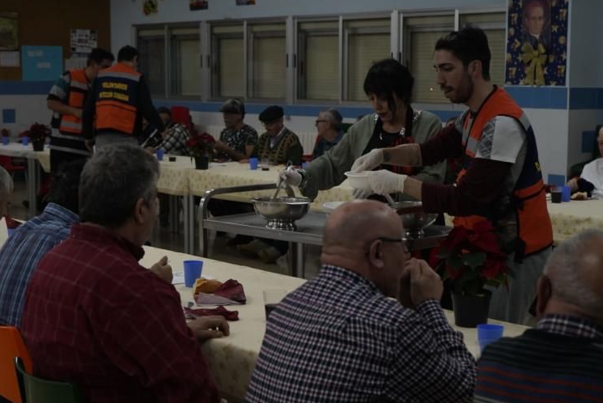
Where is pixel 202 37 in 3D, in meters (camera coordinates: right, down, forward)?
(-1.18, -1.96, 11.73)

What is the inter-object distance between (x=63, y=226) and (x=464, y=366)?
145cm

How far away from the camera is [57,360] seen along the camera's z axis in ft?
7.71

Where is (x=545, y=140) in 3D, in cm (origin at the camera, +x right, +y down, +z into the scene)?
(201, -50, 804)

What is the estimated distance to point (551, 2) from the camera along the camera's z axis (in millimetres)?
7818

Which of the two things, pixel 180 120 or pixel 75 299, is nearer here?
pixel 75 299

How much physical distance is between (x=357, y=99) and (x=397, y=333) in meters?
8.36

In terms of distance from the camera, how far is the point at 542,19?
7.90 m

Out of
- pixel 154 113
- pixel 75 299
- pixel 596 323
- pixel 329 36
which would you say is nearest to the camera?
pixel 596 323

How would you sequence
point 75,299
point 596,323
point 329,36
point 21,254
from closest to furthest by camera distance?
point 596,323
point 75,299
point 21,254
point 329,36

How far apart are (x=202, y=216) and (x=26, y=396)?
91.4 inches

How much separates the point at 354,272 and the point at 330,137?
595cm

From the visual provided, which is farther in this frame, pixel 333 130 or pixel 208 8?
pixel 208 8

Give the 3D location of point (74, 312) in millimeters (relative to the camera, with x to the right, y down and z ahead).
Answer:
(-538, 264, 2308)

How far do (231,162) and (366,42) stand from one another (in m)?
2.78

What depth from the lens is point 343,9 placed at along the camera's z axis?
32.9 ft

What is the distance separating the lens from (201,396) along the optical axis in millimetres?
2367

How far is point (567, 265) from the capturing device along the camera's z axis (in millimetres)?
1785

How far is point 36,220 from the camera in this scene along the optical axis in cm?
302

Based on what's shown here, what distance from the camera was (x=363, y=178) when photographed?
3725mm

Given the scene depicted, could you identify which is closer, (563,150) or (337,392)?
(337,392)

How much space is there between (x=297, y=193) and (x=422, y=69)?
3.44 m

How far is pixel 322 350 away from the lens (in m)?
1.96
